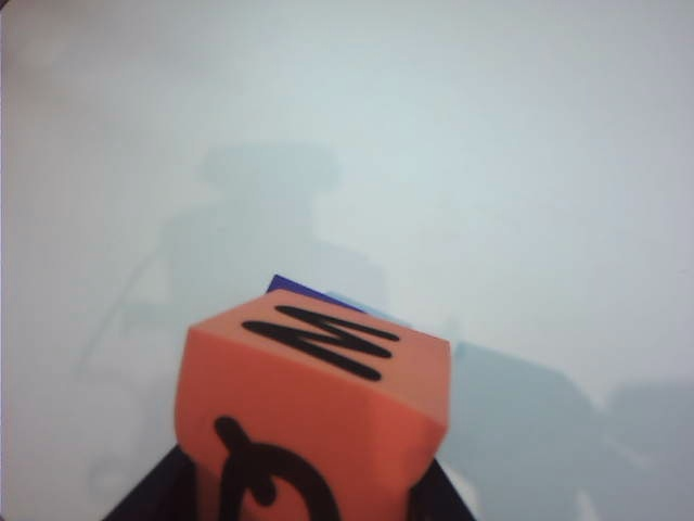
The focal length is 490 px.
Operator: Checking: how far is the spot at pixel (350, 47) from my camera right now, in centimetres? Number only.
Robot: 33.1
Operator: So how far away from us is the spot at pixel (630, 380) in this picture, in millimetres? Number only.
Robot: 229
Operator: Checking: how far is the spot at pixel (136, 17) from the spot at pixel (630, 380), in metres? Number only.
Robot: 0.430
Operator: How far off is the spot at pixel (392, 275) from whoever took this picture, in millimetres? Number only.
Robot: 276
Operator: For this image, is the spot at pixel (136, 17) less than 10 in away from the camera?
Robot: Nope
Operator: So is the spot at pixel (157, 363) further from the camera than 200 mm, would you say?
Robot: Yep
